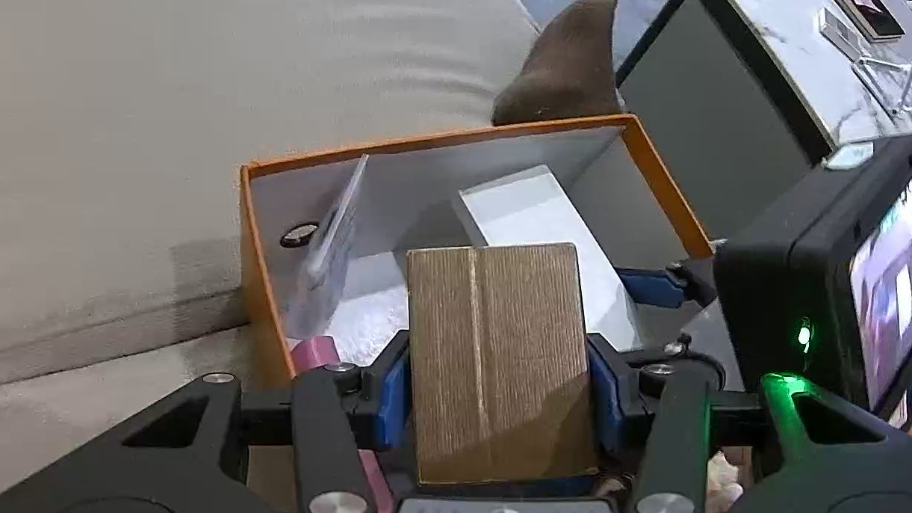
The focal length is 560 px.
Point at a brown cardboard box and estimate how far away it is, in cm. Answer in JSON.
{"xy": [499, 356], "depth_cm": 12.4}
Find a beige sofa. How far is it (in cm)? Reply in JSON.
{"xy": [165, 12], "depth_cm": 33.8}
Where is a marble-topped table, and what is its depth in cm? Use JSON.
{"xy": [784, 26], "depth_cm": 71.6}
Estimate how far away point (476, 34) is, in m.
0.450
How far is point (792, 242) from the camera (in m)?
0.126
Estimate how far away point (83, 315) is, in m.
0.235
